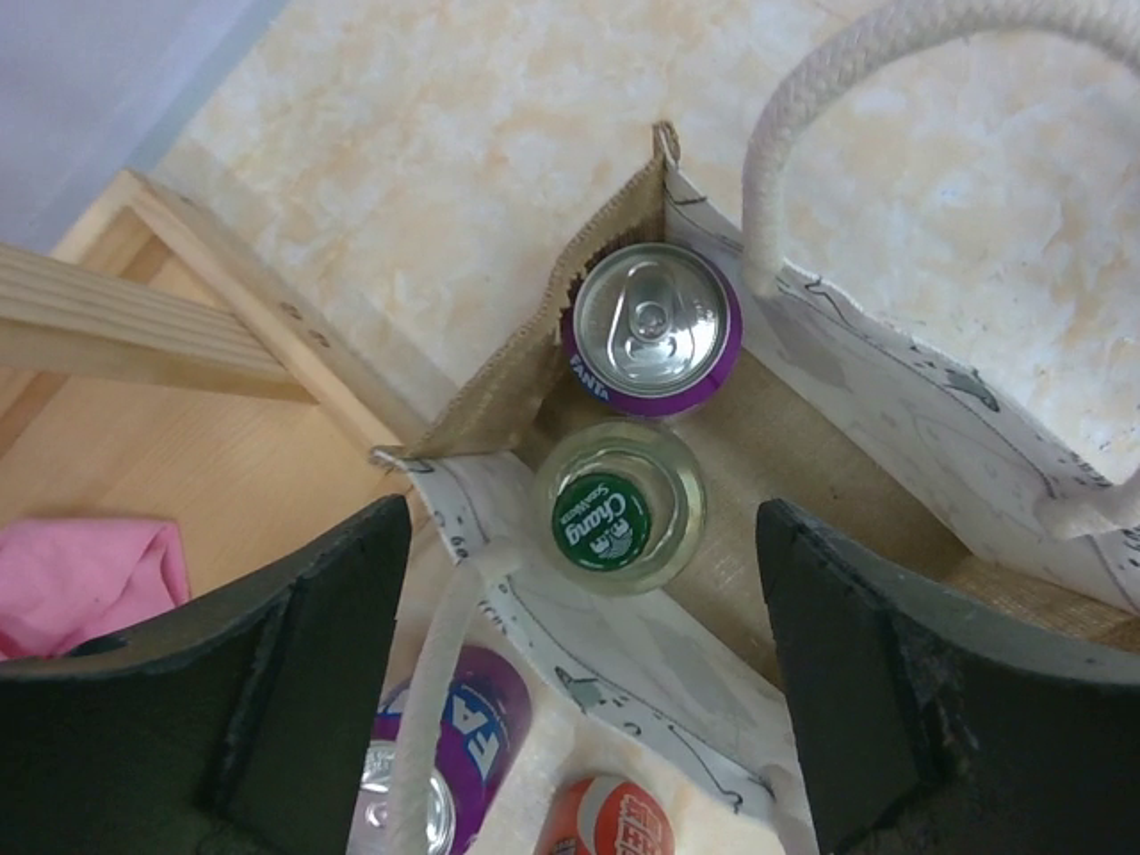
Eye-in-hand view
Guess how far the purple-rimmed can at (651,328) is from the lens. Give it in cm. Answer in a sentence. The purple-rimmed can at (651,328) lies at roughly 24.1 centimetres from the camera.
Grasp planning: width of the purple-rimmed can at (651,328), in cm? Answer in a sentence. A grasp on the purple-rimmed can at (651,328) requires a jaw opening of about 6.1 centimetres.
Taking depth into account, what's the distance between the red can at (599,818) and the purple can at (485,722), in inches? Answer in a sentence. The Euclidean distance from the red can at (599,818) to the purple can at (485,722) measures 2.9 inches.
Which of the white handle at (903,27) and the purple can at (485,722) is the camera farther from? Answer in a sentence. Out of the white handle at (903,27) and the purple can at (485,722), the one further from the camera is the purple can.
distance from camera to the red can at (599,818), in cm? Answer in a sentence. The camera is separated from the red can at (599,818) by 30.9 centimetres.
